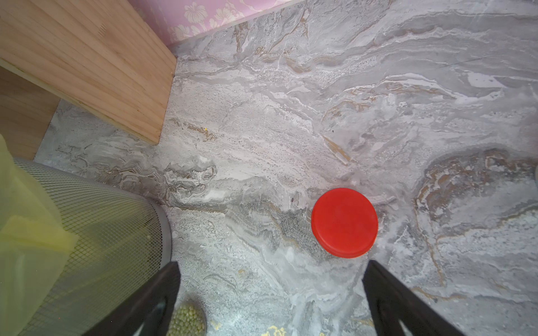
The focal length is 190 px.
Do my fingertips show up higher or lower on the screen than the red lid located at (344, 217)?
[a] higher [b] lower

b

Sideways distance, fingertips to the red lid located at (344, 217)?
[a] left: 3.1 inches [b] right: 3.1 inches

b

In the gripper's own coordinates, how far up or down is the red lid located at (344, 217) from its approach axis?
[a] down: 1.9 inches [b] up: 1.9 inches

a

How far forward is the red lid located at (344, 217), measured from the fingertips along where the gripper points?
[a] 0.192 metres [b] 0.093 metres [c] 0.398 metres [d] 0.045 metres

b

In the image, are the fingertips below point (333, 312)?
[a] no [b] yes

a

